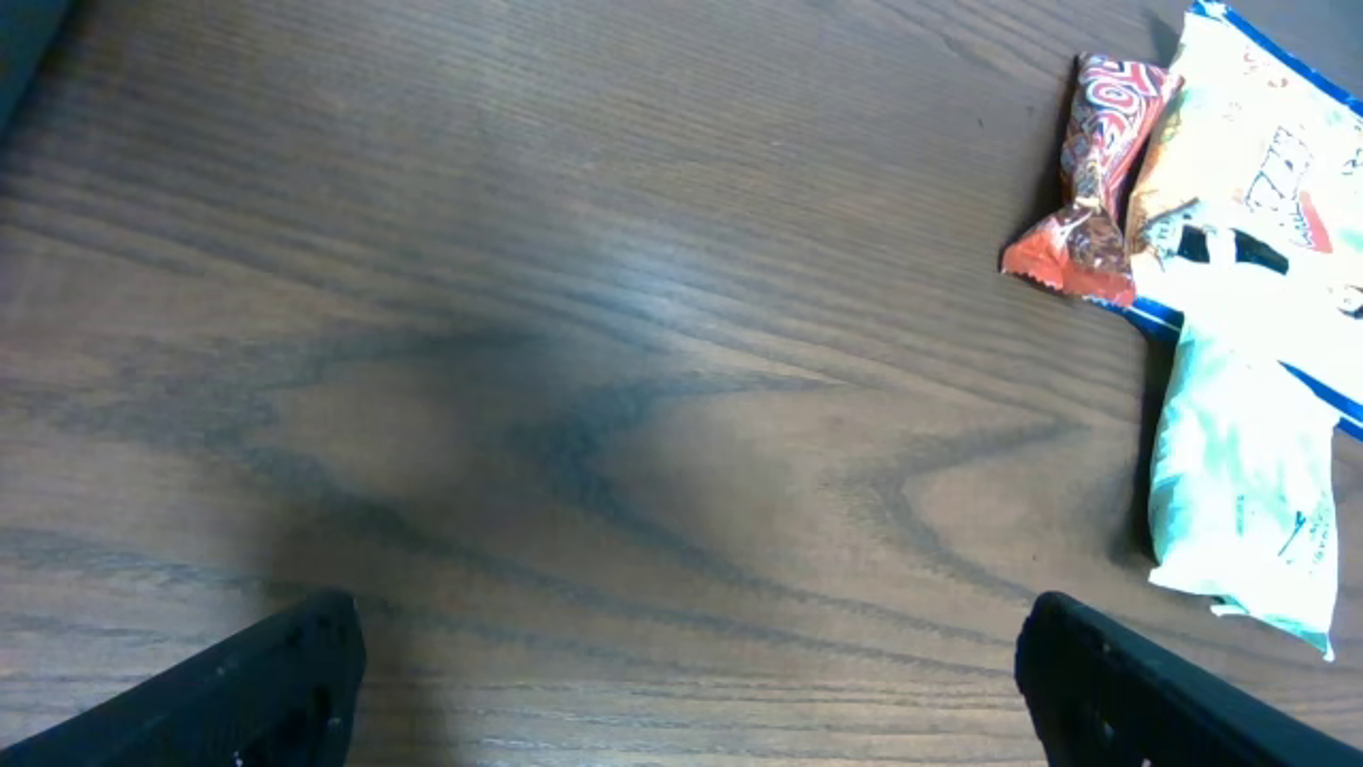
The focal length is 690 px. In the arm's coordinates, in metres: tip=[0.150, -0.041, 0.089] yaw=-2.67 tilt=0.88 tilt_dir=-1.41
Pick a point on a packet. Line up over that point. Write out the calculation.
Packet: at (1068, 254)
Going straight down, the gripper lands at: (547, 640)
Error right in the picture ~ 0.199 m
Error up in the picture ~ 0.151 m
Picture right, in the arm's axes = (cos(yaw), sin(yaw)) = (cos(-2.67), sin(-2.67)) = (-0.891, -0.454)
Picture up, in the arm's axes = (-sin(yaw), cos(yaw)) = (0.454, -0.891)
Move = error right * picture right + error up * picture up = 0.199 * (-0.891, -0.454) + 0.151 * (0.454, -0.891) = (-0.109, -0.225) m
New position = tip + move = (0.150, -0.041) + (-0.109, -0.225) = (0.041, -0.266) m
Distance to move = sqrt((-0.109)**2 + (-0.225)**2) = 0.250 m
Lined up before moving (within 0.02 m)? 0.250 >= 0.02, so no
